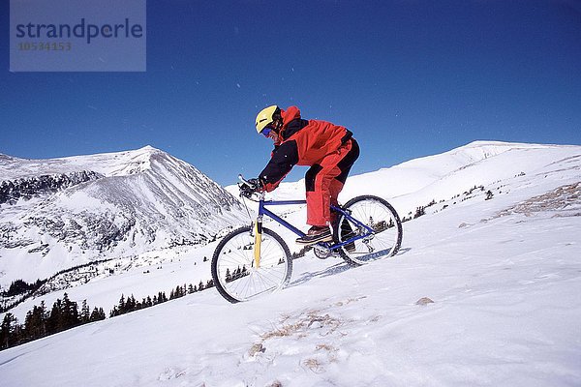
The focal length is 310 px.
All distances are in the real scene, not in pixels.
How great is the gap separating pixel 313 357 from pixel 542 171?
913 inches

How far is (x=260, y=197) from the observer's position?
5.23 m

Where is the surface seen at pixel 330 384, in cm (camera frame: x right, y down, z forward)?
(25, 118, 189)

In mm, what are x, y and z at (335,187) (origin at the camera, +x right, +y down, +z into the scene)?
(862, -120, 5871)

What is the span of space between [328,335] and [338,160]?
11.1 ft

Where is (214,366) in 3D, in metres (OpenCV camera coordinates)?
(-0.63, 1.43, 2.54)

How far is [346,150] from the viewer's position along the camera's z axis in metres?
5.60

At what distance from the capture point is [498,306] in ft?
7.50

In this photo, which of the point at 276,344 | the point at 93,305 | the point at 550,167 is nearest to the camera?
the point at 276,344

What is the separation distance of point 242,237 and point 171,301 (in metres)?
3.11

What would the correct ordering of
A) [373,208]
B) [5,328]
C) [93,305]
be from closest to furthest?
1. [373,208]
2. [5,328]
3. [93,305]

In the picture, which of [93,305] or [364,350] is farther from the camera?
[93,305]

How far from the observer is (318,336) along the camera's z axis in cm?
266

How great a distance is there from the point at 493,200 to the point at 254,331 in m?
11.4

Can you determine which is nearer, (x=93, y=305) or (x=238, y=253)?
(x=238, y=253)

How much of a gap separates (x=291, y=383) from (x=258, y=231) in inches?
131

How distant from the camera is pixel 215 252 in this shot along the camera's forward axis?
4.90 metres

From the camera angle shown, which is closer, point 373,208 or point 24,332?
point 373,208

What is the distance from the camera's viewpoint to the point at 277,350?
2564 mm

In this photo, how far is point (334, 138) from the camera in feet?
18.1

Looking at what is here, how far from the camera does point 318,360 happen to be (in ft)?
7.27

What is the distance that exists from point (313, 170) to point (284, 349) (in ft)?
11.6

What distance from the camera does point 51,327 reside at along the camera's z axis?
37812mm
